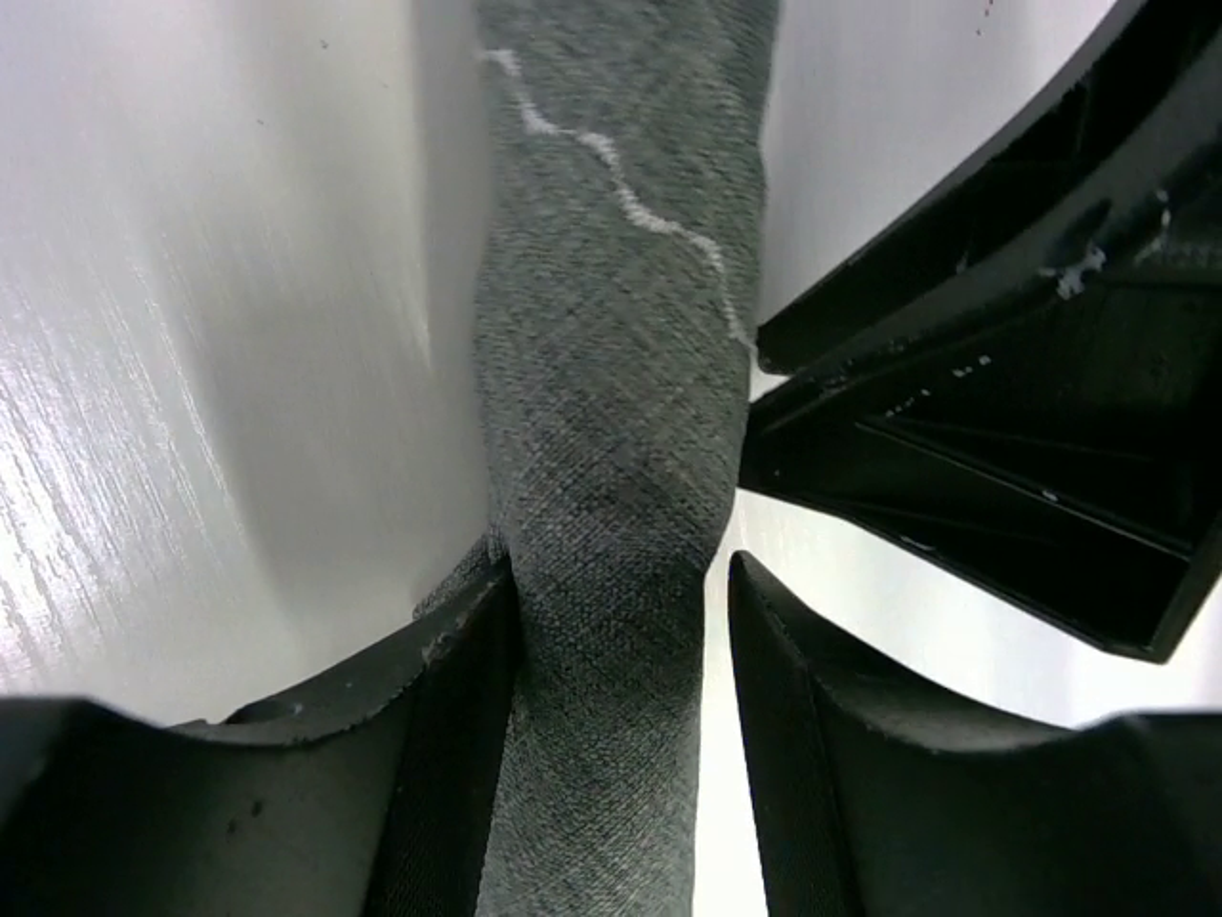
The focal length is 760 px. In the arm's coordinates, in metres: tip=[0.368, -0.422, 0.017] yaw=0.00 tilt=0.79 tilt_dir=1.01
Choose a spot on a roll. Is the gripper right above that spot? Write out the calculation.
Roll: at (611, 384)
Going straight down, the gripper lands at: (599, 559)
Offset right in the image ≈ -0.009 m
Offset up in the image ≈ 0.038 m
Image right, in the arm's axes = (cos(yaw), sin(yaw)) = (cos(0.00), sin(0.00)) = (1.000, 0.000)
Image up, in the arm's axes = (-sin(yaw), cos(yaw)) = (0.000, 1.000)
Move = offset right × image right + offset up × image up = -0.009 × (1.000, 0.000) + 0.038 × (0.000, 1.000) = (-0.009, 0.038) m
Goal = tip + move = (0.368, -0.422) + (-0.009, 0.038) = (0.359, -0.384) m
Length of the move = √((-0.009)² + 0.038²) = 0.039 m
Lined up (within 0.02 m)? 0.039 ≥ 0.02, so no
